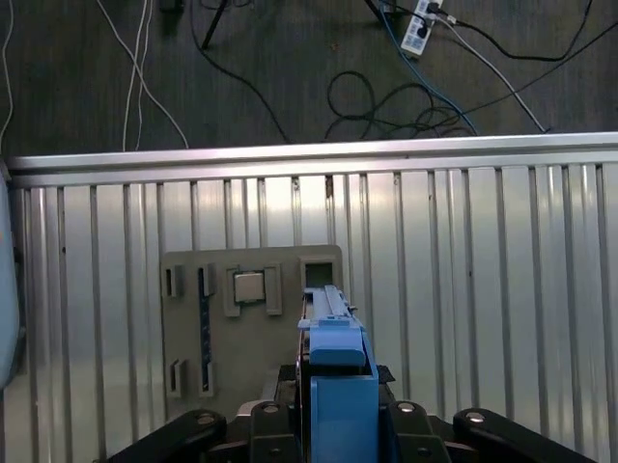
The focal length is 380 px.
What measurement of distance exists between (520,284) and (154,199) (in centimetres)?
44.3

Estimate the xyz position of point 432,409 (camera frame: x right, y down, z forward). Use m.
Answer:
(0.147, 0.204, 0.445)

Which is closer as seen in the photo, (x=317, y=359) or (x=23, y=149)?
(x=317, y=359)

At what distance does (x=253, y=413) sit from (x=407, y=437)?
42mm

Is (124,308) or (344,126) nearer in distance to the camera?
(124,308)

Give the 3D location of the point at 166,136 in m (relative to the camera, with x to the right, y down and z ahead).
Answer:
(-0.475, -0.338, 1.296)

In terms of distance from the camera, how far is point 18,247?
1.467 ft

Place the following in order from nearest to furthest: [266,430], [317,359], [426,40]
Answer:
[266,430] < [317,359] < [426,40]

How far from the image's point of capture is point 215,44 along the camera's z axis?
129.7 cm

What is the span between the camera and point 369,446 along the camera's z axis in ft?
0.380

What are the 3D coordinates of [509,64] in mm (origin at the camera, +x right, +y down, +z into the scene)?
(697, -590, 1303)

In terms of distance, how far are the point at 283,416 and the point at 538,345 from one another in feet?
1.473

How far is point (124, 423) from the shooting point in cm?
44.6

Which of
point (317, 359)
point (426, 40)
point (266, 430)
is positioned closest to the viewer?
point (266, 430)

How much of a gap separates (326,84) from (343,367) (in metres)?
1.294

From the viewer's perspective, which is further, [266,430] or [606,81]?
[606,81]

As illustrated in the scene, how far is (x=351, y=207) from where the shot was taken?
451 mm

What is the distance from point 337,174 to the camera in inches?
17.85

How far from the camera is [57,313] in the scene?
1.473ft

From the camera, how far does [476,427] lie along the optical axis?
0.105 meters

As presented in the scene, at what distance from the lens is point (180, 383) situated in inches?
16.43

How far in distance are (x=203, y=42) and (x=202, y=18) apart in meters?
0.084

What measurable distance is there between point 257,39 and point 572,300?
1.227 m
